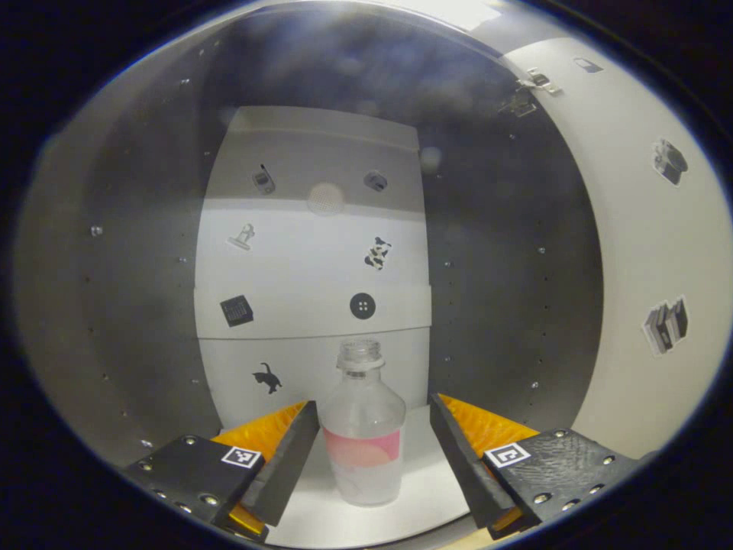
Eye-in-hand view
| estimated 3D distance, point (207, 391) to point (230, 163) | 393 mm |
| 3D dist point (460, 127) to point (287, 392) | 537 mm |
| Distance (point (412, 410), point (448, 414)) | 306 mm |
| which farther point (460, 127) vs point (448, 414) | Point (460, 127) |
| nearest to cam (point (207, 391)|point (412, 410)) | Point (207, 391) |
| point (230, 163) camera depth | 308 mm |
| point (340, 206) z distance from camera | 369 mm |
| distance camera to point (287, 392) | 312 mm |
